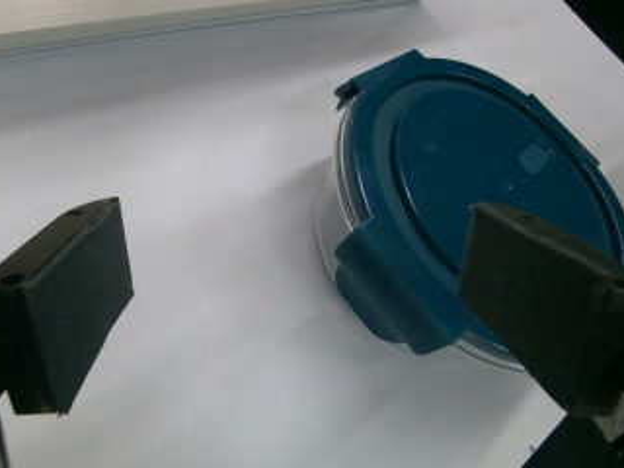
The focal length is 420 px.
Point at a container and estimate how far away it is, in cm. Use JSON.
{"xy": [451, 141], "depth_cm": 18.1}
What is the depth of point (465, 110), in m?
0.194
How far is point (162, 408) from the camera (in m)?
0.163
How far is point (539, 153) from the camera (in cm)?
19.8
